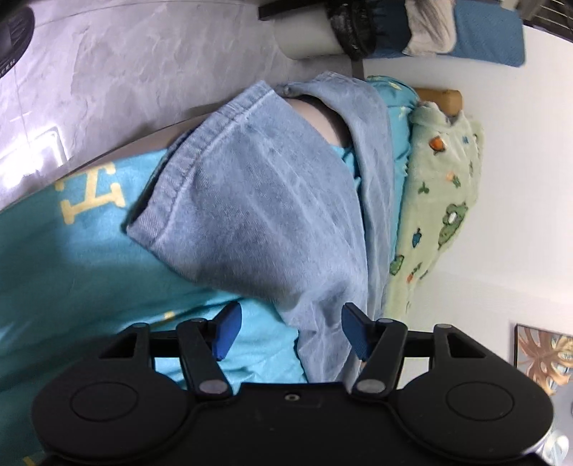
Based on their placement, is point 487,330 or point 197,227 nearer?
point 197,227

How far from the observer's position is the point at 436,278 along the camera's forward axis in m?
1.432

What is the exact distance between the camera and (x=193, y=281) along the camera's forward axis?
0.161 metres

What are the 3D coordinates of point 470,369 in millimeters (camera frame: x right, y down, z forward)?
(52, 36, 59)

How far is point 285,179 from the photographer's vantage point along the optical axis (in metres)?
0.200

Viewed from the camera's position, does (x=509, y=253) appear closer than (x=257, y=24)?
No

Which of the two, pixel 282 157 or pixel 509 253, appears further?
pixel 509 253

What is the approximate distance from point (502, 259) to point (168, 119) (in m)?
1.644

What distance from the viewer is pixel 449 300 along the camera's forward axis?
1276 mm

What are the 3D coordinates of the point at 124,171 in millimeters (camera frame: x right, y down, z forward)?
(-104, -46, 136)

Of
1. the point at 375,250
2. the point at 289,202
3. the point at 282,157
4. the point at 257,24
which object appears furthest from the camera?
the point at 257,24

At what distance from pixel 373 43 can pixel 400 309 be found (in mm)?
907

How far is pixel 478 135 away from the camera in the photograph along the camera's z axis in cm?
84.2

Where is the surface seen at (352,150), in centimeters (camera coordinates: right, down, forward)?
(7.8, -12.7, 33.0)

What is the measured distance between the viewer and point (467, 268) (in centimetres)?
133.5

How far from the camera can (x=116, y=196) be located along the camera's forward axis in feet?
0.437

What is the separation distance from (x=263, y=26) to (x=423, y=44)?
47.0 cm

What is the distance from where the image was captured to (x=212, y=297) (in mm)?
171

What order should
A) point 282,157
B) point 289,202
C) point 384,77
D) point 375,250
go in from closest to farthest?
1. point 289,202
2. point 282,157
3. point 375,250
4. point 384,77

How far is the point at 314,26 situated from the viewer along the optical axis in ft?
1.826

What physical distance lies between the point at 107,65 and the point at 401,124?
66.1cm

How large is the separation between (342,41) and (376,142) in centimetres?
42.3

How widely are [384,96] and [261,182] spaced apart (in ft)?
1.627
